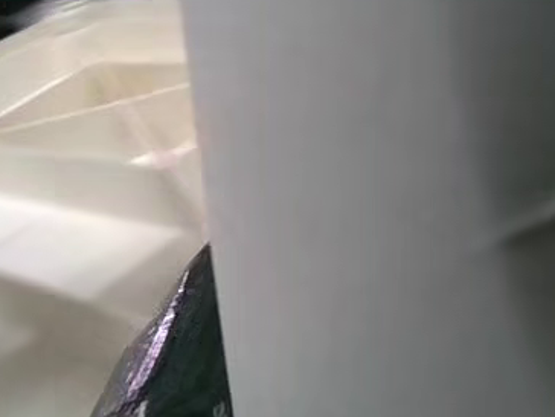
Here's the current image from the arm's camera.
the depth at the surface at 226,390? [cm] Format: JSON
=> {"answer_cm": 6.1}
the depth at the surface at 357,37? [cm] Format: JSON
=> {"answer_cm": 4.9}
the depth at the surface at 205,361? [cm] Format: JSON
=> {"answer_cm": 6.4}
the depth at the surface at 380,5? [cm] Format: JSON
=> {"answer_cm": 4.7}
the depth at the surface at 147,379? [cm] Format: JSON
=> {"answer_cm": 6.5}
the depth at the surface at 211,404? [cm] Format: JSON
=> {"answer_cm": 6.0}
